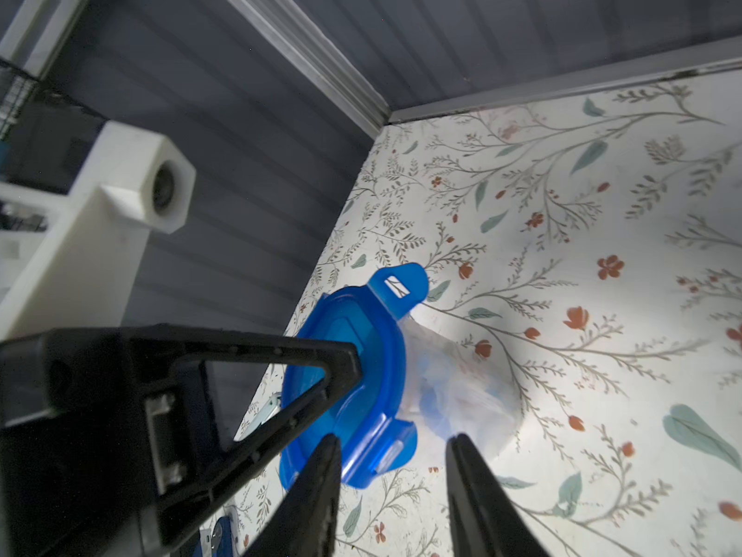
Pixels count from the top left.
distance, fingertips to the blue lid @ (354, 316) - 6.7 cm
